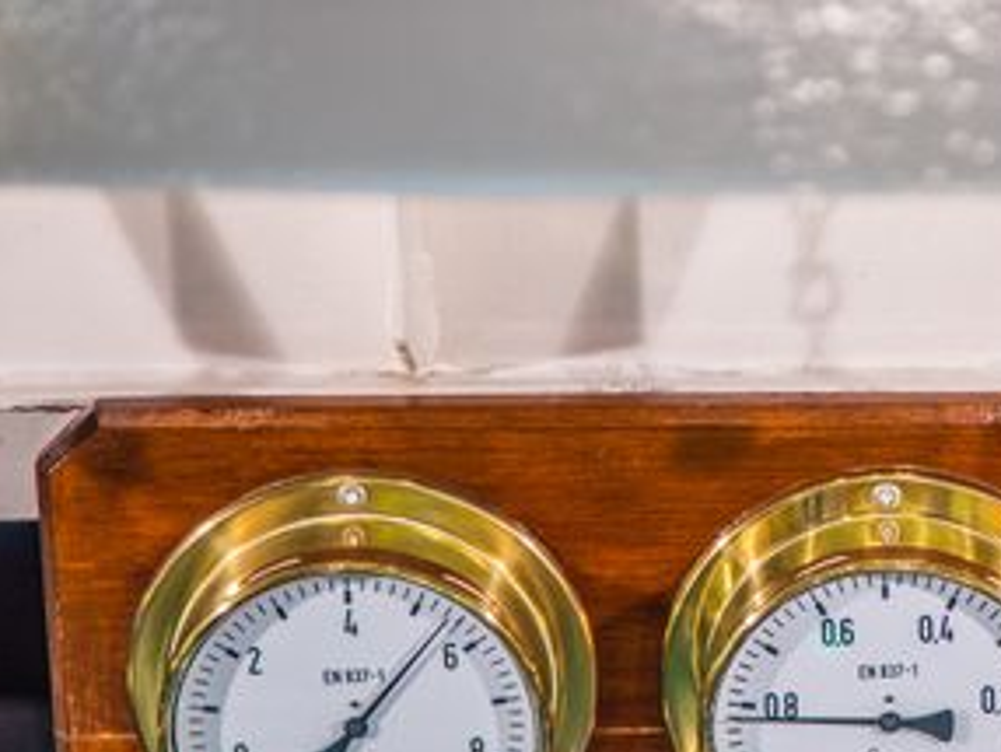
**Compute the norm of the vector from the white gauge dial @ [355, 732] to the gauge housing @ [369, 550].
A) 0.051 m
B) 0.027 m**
A)

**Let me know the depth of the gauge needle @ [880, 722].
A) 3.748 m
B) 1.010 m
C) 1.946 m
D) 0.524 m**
B)

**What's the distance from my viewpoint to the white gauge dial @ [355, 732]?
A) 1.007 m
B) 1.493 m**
A)

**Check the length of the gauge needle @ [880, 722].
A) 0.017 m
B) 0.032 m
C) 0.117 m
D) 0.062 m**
D)

